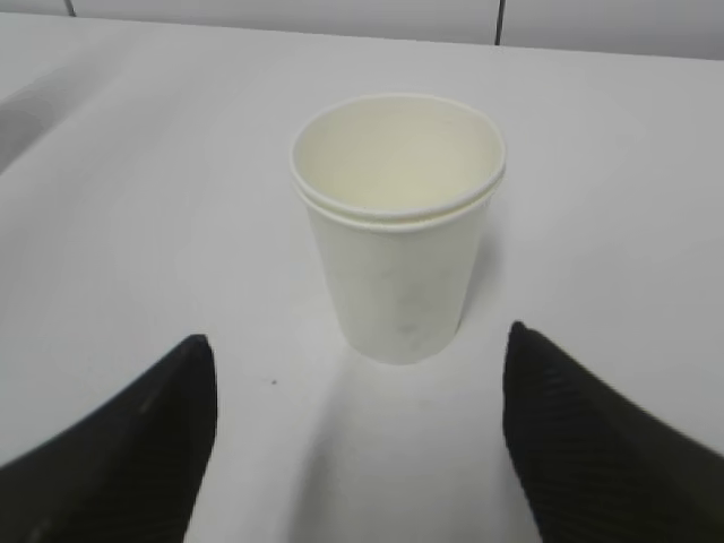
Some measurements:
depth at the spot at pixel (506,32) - 17.8 in
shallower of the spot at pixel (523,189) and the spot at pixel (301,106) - the spot at pixel (523,189)
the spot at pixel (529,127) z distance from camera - 13.8 in
